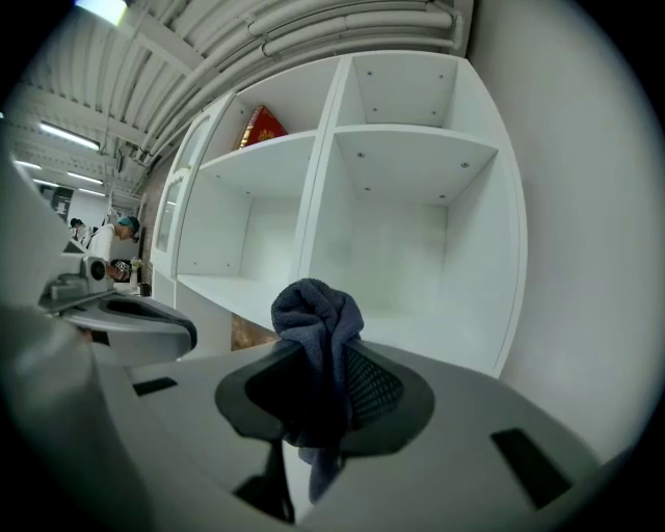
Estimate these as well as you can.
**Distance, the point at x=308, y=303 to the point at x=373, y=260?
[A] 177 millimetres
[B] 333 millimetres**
B

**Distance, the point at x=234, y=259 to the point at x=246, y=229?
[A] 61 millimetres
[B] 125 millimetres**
B

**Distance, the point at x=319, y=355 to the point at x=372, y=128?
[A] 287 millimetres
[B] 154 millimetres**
A

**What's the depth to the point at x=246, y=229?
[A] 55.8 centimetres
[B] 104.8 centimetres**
A

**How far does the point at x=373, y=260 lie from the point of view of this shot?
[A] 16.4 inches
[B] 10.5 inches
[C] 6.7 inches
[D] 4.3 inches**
A

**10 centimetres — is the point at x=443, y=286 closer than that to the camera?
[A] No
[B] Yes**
A

